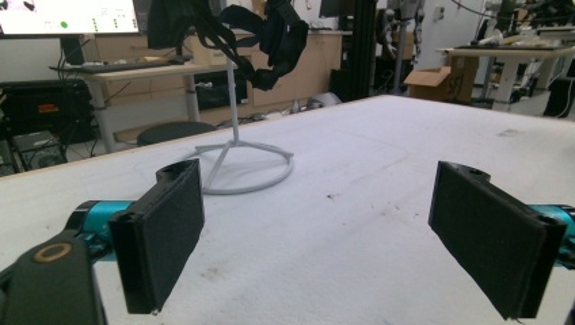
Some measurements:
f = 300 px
The depth of the spot at pixel [166, 94] is 187 centimeters.
In camera coordinates, the spot at pixel [372, 146] has a depth of 39 centimeters.
The range from the camera to the spot at pixel [106, 278] is 18 centimeters.
